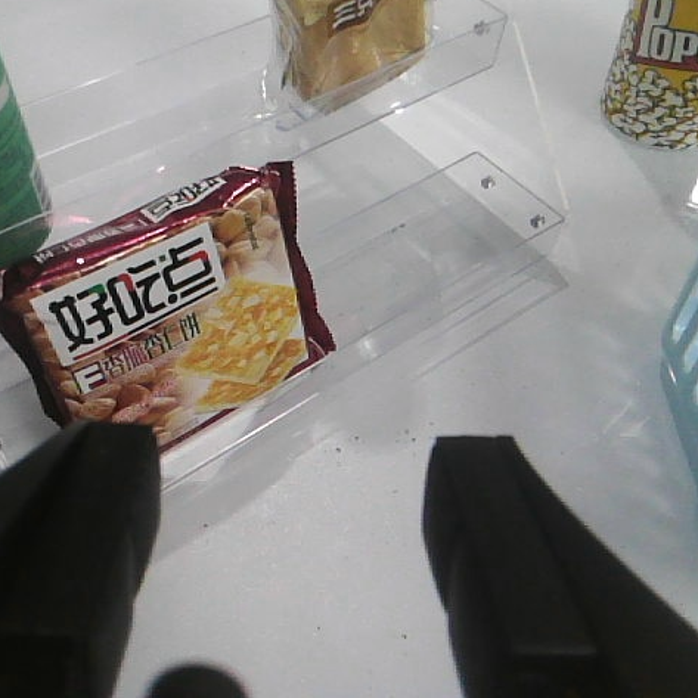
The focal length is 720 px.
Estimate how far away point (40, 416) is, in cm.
39.1
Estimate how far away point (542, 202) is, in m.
0.474
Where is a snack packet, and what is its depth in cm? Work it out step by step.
Position in the image: (164, 318)
Opposite edges: (34, 381), (301, 259)
Span in pixels = √((301 − 34)² + (381 − 259)²) = 294 px
Real span ≈ 13.5 cm
Distance = focal length × real span ÷ span in pixels = 720 × 13.5 ÷ 294 = 33.1 cm
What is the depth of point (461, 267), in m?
0.462
